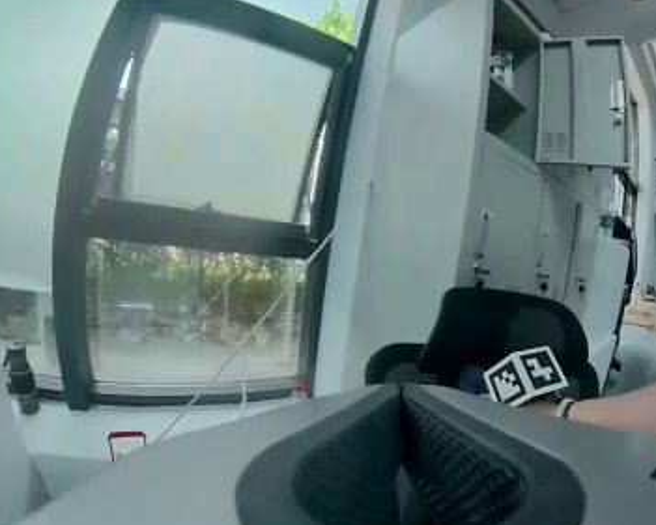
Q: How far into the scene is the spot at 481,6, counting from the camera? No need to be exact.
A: 48 centimetres.
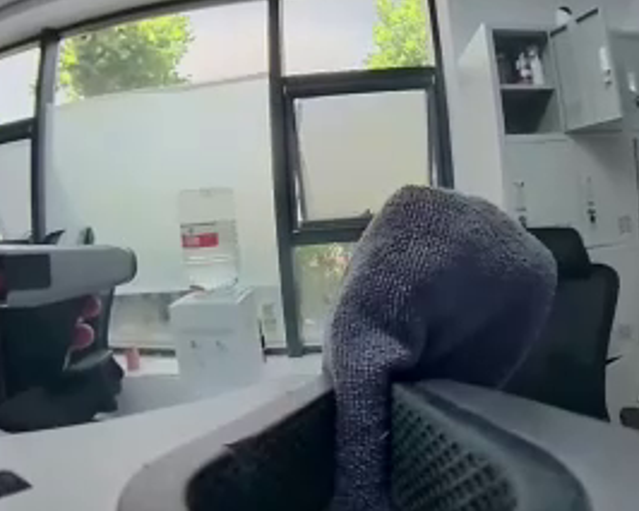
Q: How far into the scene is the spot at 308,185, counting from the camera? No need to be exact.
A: 214 centimetres.
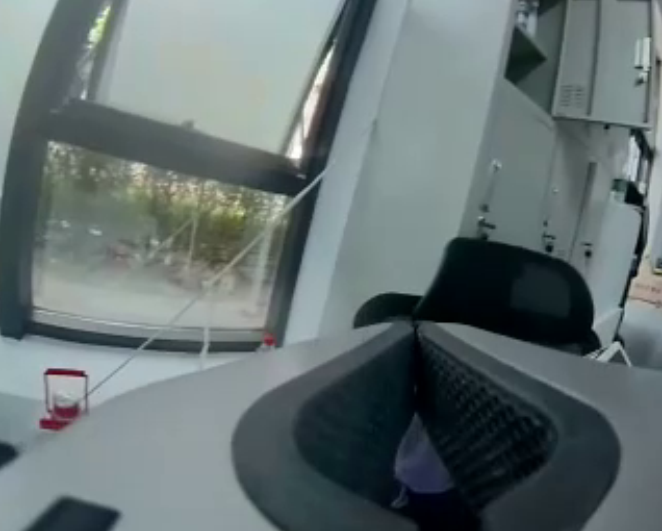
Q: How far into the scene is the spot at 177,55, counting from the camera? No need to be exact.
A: 93 centimetres.
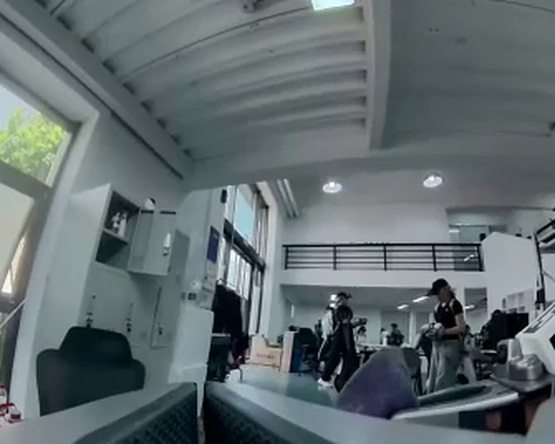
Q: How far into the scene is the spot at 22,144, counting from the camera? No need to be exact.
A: 122 centimetres.
